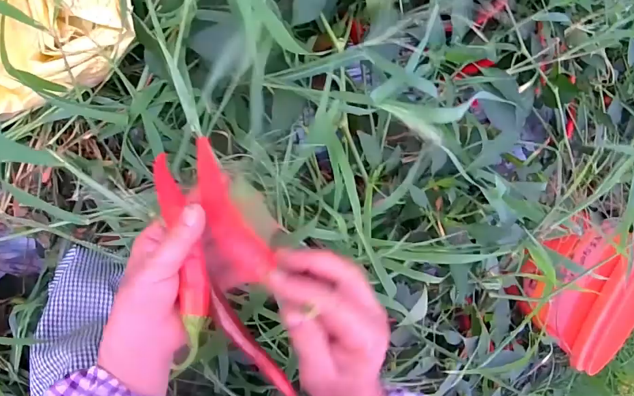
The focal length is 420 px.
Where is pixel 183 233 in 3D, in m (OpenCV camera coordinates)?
(-0.089, 0.026, 0.273)

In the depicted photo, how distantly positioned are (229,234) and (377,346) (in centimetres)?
12.6

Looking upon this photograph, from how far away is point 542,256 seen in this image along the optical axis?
1.389 ft

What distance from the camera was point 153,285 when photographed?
0.267 m

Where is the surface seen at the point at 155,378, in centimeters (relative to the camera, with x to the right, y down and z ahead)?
(-10.8, 13.4, 26.4)

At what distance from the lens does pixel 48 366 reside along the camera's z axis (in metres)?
0.336

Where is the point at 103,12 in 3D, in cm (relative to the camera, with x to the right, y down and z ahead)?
(-18.6, -16.4, 30.7)

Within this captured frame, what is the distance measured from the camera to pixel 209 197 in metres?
0.303

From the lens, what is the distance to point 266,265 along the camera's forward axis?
26.8 centimetres

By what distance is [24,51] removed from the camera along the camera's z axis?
10.78 inches

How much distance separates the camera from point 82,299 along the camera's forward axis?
0.394 meters

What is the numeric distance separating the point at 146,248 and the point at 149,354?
0.079 m

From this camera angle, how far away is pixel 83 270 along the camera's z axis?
411 millimetres

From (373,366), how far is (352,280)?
0.064 m

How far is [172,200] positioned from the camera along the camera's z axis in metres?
0.305
